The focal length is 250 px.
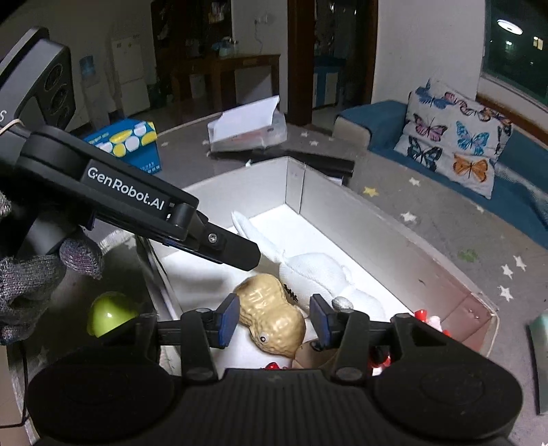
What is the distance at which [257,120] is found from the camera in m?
0.377

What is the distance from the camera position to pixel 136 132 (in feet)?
1.157

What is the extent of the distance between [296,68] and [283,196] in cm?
226.0

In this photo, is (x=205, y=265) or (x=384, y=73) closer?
(x=205, y=265)

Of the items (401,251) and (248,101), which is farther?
(248,101)

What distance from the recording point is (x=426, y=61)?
1.189 metres

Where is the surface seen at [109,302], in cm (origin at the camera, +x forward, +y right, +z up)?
(17.6, -13.7, -5.3)

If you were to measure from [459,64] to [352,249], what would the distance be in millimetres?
1803

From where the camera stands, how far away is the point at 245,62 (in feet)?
6.013

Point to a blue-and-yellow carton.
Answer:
[127, 144]

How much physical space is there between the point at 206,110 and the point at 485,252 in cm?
344.8

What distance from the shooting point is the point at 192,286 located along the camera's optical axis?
9.65 inches

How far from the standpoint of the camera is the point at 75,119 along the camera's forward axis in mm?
2830

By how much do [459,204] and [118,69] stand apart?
4440 mm

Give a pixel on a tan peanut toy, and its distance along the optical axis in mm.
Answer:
(271, 316), 181 mm

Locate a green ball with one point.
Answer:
(110, 314)

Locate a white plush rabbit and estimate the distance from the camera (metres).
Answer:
[319,271], 0.198 metres

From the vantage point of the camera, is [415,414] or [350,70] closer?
[415,414]

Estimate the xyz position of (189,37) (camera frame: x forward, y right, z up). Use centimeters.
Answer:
(294.5, -133.5, 317.7)

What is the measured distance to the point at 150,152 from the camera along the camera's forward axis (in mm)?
395

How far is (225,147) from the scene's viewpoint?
42.6 cm
